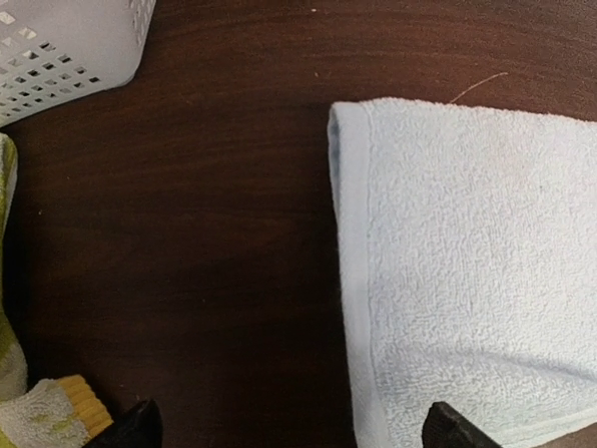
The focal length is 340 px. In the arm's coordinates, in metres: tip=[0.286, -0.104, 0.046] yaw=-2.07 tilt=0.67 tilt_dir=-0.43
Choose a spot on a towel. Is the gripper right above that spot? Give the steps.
Towel: pixel (466, 205)
Going straight down, the gripper lands at: (297, 401)
Error right in the image ≈ 0.073 m
Error up in the image ≈ 0.080 m
Image right, in the arm's axes = (cos(yaw), sin(yaw)) = (cos(-2.07), sin(-2.07)) = (-0.479, -0.878)
Image up, in the arm's axes = (-sin(yaw), cos(yaw)) = (0.878, -0.479)
Move = error right · image right + error up · image up = 0.073 · (-0.479, -0.878) + 0.080 · (0.878, -0.479) = (0.035, -0.102) m
Goal = tip + move = (0.286, -0.104) + (0.035, -0.102) = (0.321, -0.206) m
Length of the move = √(0.035² + (-0.102)²) = 0.108 m
Lined up (within 0.02 m)? 0.108 ≥ 0.02, so no
